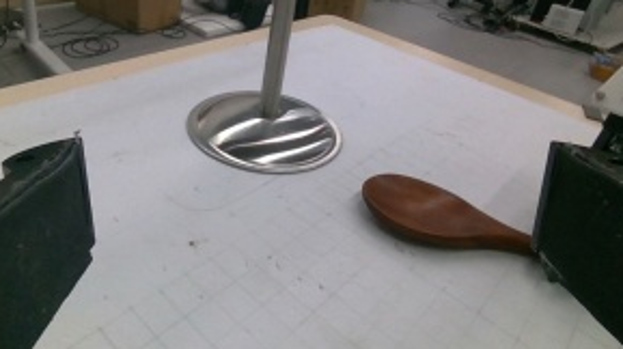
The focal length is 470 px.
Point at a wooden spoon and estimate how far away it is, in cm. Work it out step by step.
Pixel: (414, 207)
Edge pixels: (362, 188), (532, 256)
Span in pixels = √((532 - 362)² + (256 - 188)²) = 183 px
Actual span ≈ 13.4 cm
Distance = focal length × actual span / span in pixels = 470 × 13.4 / 183 = 34.4 cm
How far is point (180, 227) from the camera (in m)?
0.326
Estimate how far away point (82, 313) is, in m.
0.258
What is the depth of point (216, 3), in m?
2.599
